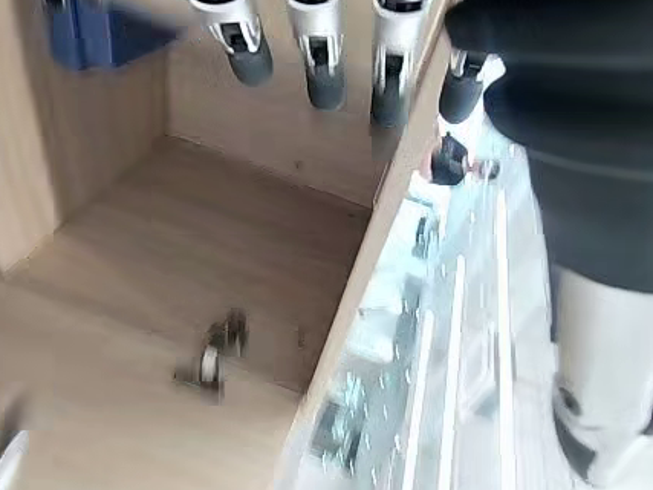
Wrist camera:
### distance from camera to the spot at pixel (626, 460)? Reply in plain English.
Somewhere near 0.109 m.

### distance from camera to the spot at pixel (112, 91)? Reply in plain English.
Somewhere near 0.581 m.

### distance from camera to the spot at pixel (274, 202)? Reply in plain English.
Somewhere near 0.696 m.

